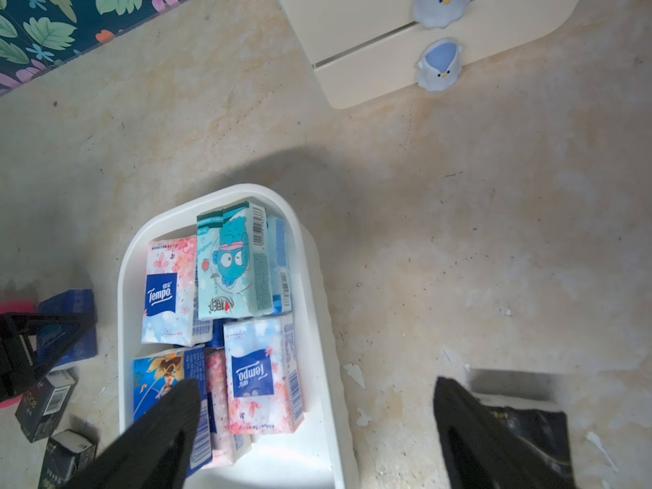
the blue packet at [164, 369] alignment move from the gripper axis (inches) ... left by 4.0 / down by 3.0
